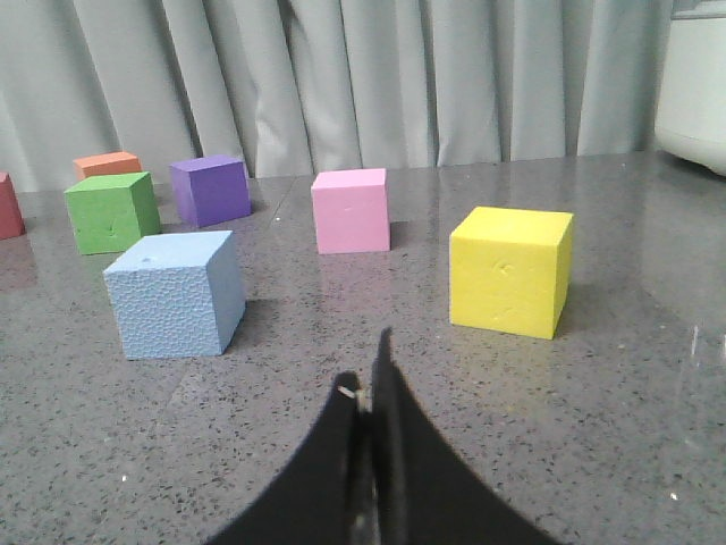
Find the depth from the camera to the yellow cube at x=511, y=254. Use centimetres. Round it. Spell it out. thirty-two centimetres
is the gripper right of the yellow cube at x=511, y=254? nope
